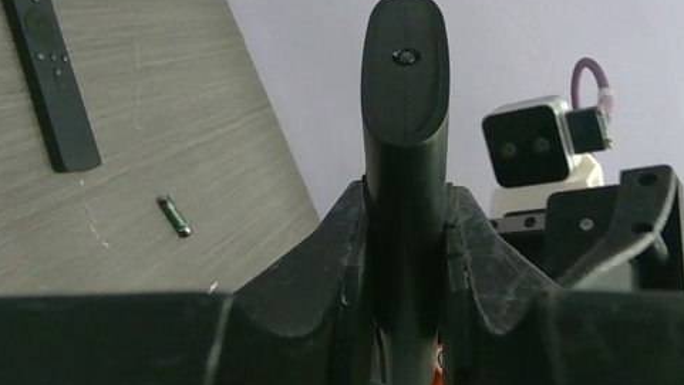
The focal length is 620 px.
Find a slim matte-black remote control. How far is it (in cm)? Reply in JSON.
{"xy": [70, 139], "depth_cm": 46.7}
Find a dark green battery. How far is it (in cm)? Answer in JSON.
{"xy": [165, 203], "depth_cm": 55.6}
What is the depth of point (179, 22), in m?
0.70
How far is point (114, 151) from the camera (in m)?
0.52
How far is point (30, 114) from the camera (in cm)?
45.3
